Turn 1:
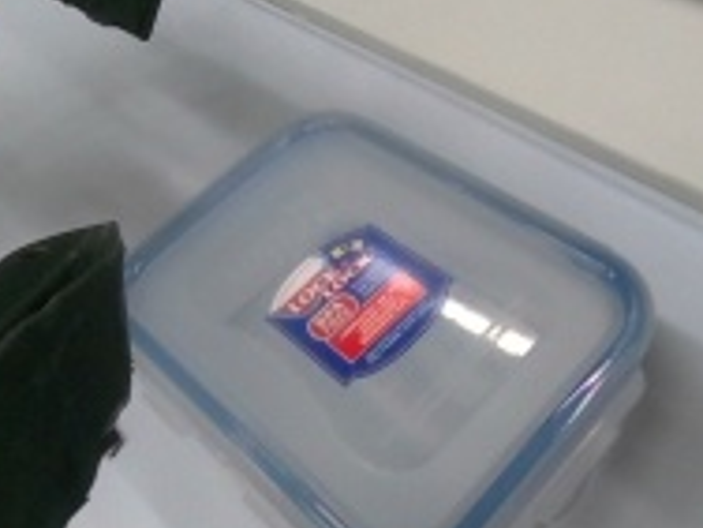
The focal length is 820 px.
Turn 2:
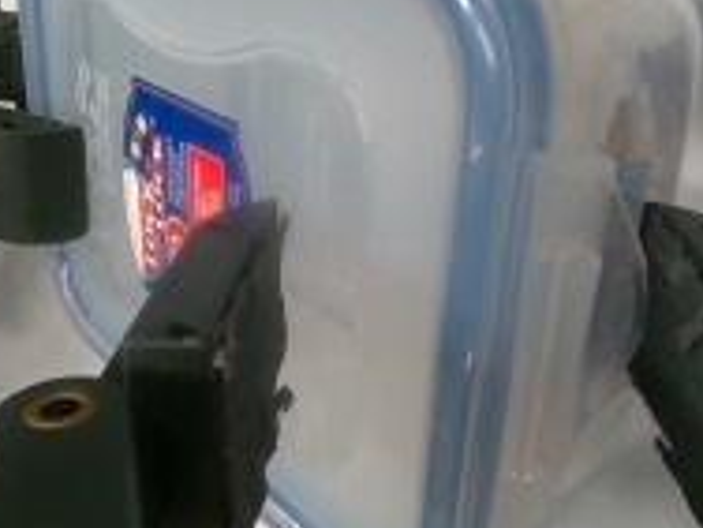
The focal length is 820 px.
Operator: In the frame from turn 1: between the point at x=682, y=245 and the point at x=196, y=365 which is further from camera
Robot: It's the point at x=682, y=245.
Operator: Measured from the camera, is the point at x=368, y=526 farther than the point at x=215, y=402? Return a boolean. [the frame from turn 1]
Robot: false
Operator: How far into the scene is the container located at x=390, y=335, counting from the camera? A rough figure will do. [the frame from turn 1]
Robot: Maybe 187 mm.
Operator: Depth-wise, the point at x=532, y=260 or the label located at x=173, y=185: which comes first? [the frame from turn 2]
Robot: That would be the point at x=532, y=260.
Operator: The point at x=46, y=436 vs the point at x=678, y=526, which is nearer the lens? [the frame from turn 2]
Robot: The point at x=46, y=436 is in front.
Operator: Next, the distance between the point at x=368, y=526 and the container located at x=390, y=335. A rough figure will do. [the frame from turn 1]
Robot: Looks like 43 mm.
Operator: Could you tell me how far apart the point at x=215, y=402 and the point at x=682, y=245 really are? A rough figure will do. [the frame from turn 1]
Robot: About 147 mm.
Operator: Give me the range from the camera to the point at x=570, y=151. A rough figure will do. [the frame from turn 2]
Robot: 72 mm, roughly.
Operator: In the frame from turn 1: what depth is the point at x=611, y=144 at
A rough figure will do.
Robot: Maybe 255 mm.
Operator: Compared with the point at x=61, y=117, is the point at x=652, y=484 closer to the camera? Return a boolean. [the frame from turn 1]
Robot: true
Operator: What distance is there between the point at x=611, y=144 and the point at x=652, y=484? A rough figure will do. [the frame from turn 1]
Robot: Best guess: 107 mm.
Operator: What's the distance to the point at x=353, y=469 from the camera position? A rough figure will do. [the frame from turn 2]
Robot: Depth: 93 mm.
